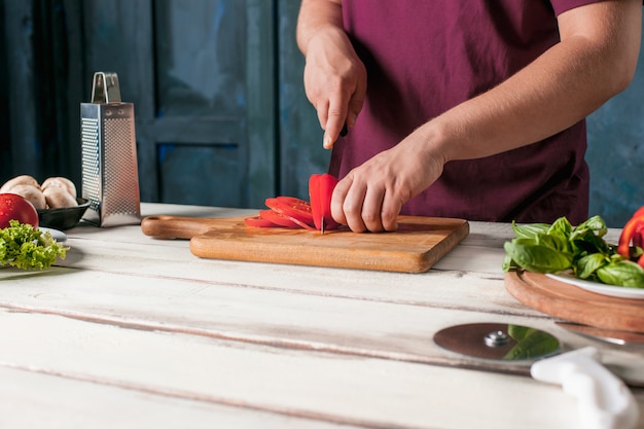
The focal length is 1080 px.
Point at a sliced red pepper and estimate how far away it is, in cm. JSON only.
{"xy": [322, 200], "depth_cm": 152.2}
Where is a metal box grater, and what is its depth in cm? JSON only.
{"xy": [109, 156], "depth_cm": 168.6}
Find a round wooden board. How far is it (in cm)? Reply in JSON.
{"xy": [575, 302], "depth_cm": 116.5}
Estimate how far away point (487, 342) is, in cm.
109.2
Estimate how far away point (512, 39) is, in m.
1.800
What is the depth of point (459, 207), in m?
1.839
